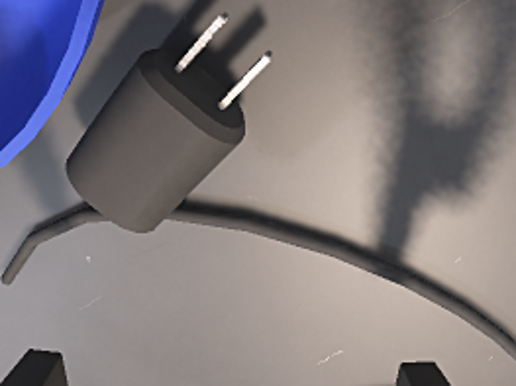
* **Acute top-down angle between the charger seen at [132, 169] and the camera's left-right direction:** 48 deg
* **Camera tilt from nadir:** 31 deg
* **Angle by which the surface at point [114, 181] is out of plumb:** 90 deg
